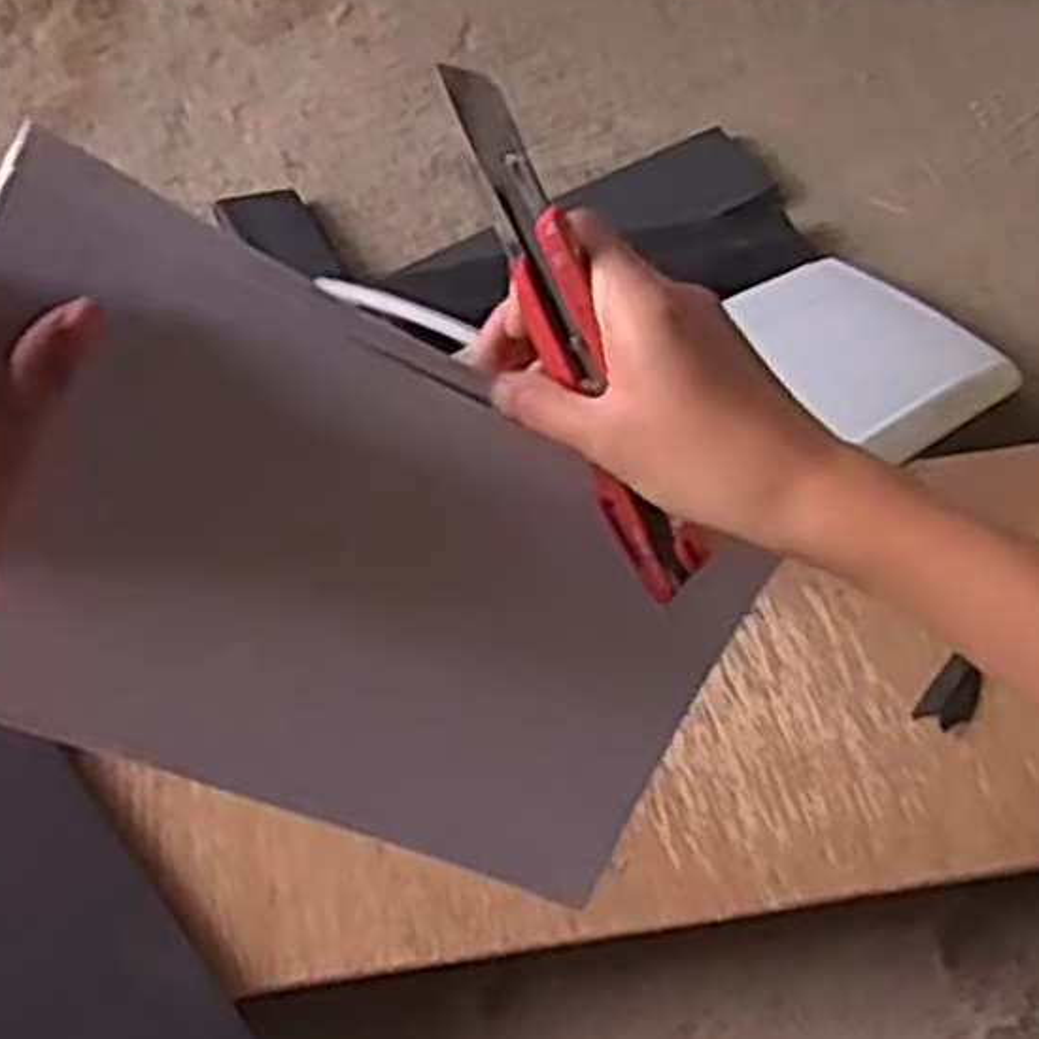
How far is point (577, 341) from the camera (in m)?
0.42
